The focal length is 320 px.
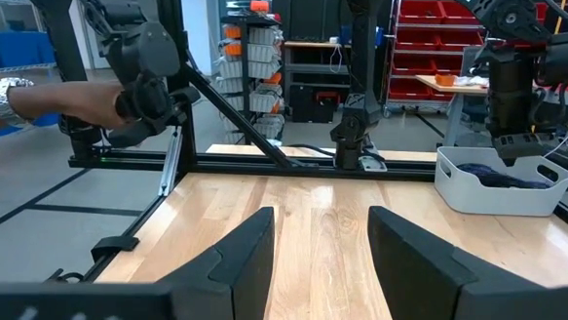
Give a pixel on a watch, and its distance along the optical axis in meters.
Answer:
(2, 101), 0.375 meters

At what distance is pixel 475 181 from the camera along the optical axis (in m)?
0.518

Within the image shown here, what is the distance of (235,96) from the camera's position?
8.460 feet

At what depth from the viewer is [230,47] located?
2.395 m

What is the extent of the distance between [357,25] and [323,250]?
0.408 metres

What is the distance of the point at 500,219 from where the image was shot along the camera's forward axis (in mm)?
529

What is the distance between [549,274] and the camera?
1.331ft

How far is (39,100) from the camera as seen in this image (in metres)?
0.384

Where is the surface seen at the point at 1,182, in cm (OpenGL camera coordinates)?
(-213.5, -17.4, -238.8)

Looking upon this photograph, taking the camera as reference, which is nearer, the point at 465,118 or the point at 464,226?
the point at 464,226

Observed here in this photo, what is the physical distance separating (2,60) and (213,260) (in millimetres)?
3596

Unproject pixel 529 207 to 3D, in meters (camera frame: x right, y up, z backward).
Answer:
(0.419, -0.081, -0.523)

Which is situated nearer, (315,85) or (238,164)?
(238,164)

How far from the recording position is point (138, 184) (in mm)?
2393

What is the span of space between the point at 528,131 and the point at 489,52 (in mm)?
136

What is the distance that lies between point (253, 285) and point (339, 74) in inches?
153.92

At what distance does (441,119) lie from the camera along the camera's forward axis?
3839mm
